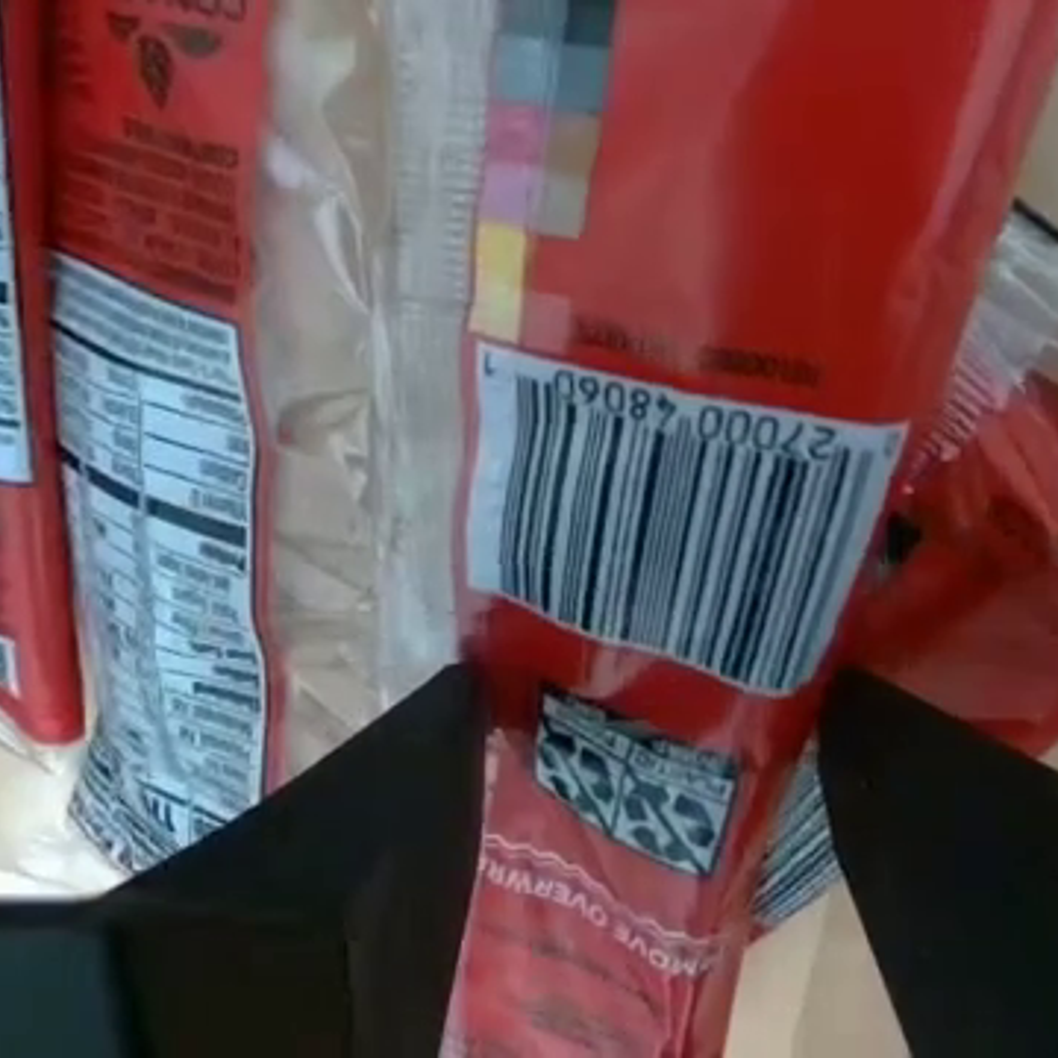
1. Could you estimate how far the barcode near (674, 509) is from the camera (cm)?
8.5 cm
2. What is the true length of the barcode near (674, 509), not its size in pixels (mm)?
37 mm
